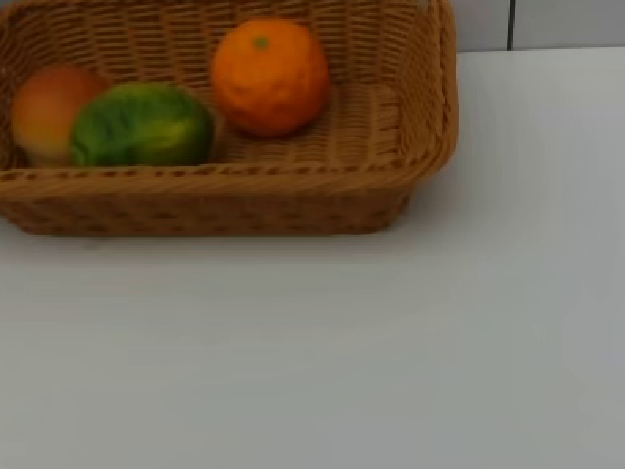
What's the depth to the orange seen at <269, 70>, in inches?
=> around 22.0in
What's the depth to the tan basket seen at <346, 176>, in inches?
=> around 19.2in
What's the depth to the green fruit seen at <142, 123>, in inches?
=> around 20.7in
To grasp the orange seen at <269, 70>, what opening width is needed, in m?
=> around 0.070m
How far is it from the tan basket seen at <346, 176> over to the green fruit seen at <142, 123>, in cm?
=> around 12.2cm
